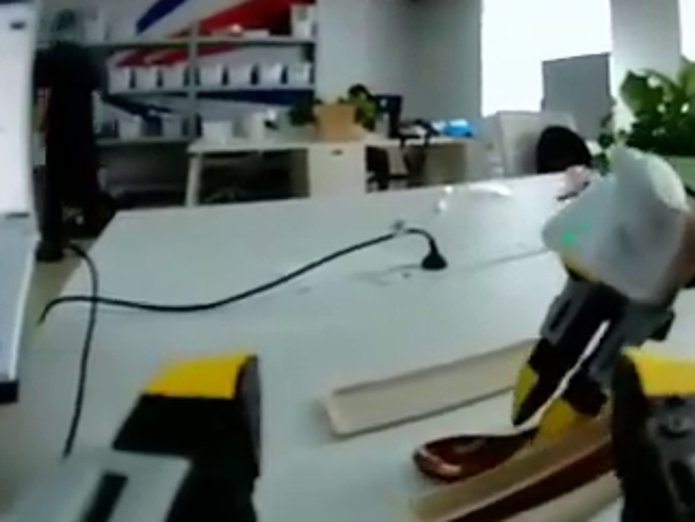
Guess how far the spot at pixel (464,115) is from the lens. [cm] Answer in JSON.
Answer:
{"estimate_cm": 447.2}
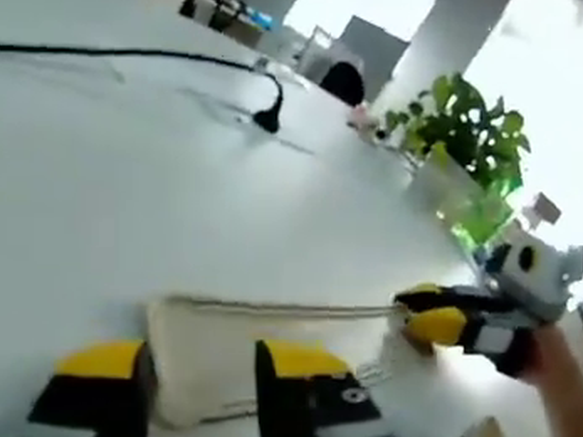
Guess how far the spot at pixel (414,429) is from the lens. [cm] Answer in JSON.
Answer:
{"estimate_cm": 18.7}
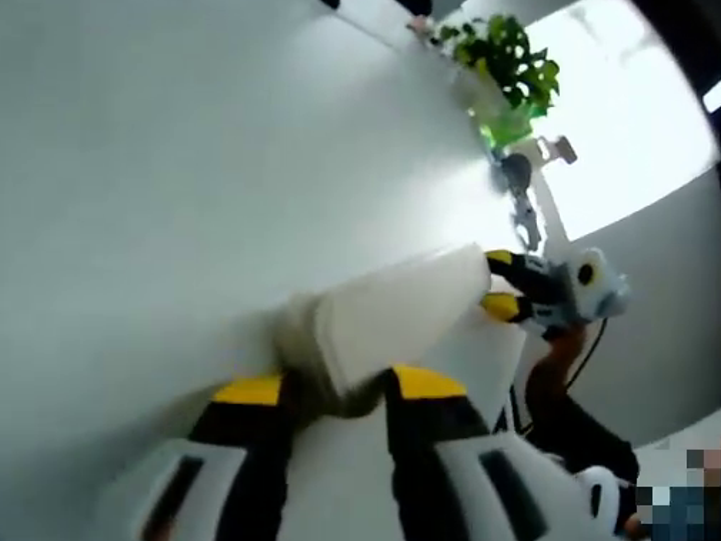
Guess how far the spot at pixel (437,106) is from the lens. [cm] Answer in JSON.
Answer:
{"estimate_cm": 49.6}
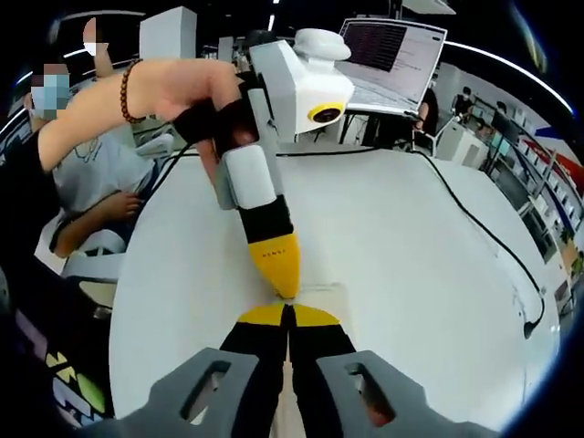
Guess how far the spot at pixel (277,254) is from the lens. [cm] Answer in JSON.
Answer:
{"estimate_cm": 10.5}
